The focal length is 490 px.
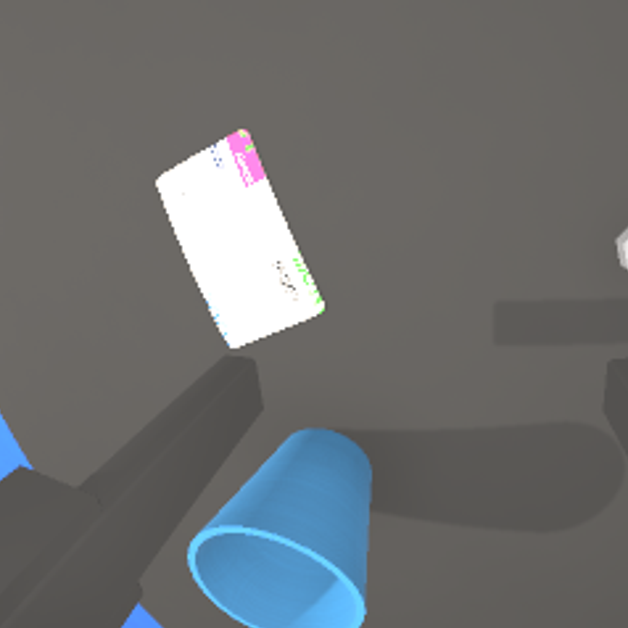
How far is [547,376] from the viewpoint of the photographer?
0.20 metres

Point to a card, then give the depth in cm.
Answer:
(238,241), 21.6 cm

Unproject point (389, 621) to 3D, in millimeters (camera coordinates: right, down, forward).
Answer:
(29, 199, 273)

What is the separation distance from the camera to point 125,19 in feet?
0.68

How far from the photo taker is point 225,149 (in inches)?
8.10

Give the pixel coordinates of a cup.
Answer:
(307, 518)

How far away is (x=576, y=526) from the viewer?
0.22m

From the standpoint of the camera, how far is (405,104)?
17.8 cm

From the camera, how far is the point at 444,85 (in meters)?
0.17

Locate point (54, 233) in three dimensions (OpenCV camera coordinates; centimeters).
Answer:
(-15.1, -3.4, 25.3)

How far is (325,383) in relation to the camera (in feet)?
0.74

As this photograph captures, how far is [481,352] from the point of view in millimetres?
200
